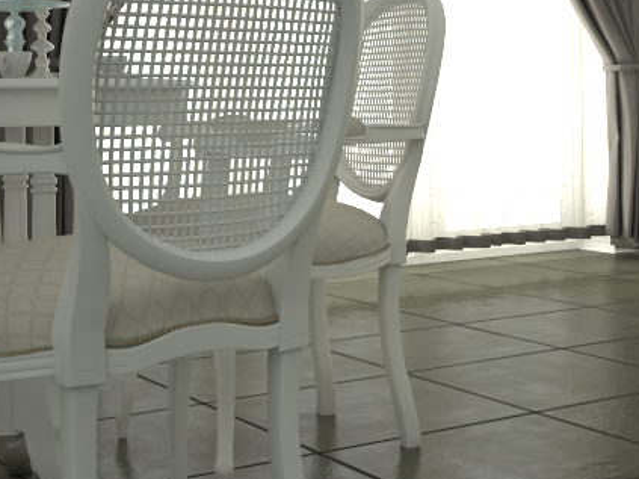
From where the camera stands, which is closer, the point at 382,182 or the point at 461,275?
the point at 382,182

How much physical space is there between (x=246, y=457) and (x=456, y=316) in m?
1.92

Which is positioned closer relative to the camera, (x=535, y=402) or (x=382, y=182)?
(x=382, y=182)

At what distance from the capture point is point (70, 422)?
1860mm

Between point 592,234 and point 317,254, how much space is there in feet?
12.9

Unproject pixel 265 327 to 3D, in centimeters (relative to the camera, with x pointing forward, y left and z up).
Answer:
(203, 8, -13)

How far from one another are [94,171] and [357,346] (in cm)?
264

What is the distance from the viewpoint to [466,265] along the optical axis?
6.32 meters

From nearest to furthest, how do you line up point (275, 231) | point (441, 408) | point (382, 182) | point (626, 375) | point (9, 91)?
point (275, 231) < point (9, 91) < point (382, 182) < point (441, 408) < point (626, 375)

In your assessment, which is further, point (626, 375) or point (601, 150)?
point (601, 150)

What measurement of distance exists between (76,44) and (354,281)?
4.19 metres

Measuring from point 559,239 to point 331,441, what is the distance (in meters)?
3.40

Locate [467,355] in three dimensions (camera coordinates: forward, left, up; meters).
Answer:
(4.13, -0.45, -0.35)

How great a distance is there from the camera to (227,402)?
2.80m

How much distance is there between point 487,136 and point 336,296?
118cm

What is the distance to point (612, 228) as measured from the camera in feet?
20.8

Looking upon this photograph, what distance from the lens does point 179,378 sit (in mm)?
2497

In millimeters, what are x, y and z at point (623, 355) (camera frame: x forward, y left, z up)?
(4041, -920, -356)

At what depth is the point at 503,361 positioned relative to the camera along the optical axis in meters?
4.01

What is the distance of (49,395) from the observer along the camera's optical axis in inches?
106

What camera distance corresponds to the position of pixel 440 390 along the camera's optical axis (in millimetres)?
3660

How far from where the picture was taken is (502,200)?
20.3 ft

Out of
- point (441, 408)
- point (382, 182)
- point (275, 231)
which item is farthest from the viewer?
point (441, 408)
